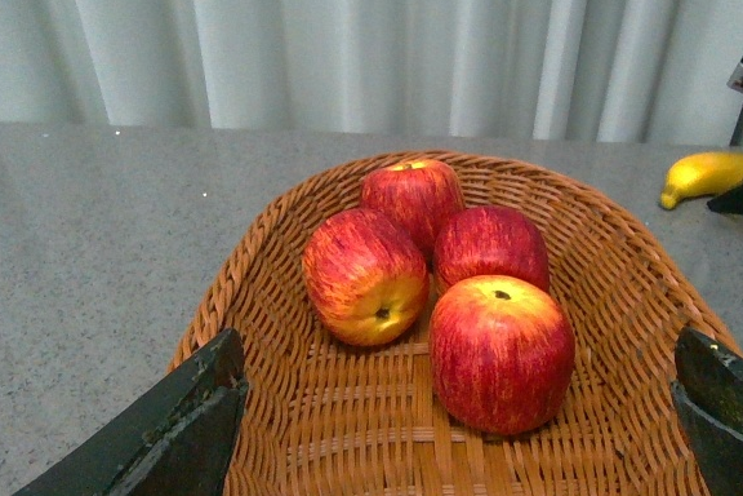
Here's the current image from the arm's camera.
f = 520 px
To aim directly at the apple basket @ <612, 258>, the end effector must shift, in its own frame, down.
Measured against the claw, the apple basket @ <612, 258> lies right.
